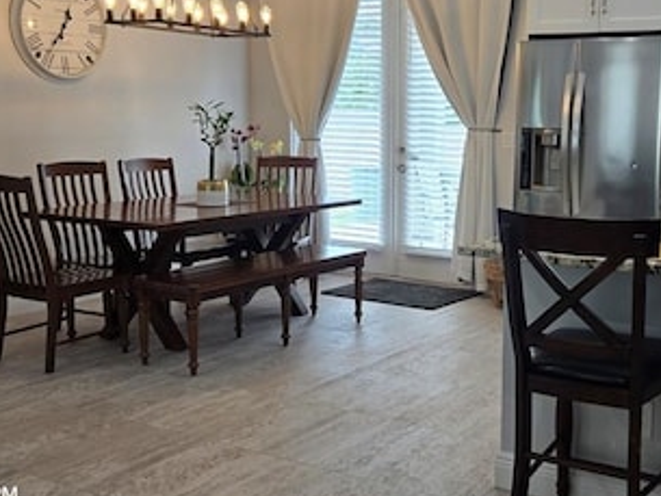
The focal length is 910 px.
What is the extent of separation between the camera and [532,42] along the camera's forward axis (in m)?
5.02

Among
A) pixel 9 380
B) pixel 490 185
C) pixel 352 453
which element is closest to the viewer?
pixel 352 453

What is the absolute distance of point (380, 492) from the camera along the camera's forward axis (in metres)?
3.03

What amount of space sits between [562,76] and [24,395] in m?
3.12

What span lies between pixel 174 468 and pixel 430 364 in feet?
5.26

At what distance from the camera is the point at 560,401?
2763 millimetres

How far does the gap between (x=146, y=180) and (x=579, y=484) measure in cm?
380

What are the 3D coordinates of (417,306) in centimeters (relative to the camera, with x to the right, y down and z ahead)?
(56, 37, 578)

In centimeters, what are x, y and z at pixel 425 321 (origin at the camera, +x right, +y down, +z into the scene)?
(57, 44, 540)

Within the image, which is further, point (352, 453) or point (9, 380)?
point (9, 380)

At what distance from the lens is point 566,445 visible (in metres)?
2.77

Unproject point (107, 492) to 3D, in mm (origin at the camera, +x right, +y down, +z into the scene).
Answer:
(-721, 801, 3104)

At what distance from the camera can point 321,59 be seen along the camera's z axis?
6.68 m

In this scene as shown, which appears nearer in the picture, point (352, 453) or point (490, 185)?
point (352, 453)

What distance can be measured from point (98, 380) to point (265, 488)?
153 centimetres

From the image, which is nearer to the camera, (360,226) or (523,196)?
(523,196)

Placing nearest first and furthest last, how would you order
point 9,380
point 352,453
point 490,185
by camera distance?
point 352,453, point 9,380, point 490,185

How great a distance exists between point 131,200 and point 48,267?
3.78 feet

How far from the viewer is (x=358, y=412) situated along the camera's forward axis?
12.6ft

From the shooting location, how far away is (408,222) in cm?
664

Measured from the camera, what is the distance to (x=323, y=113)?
22.3 ft

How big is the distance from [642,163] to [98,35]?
3520 mm

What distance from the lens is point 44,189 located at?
203 inches
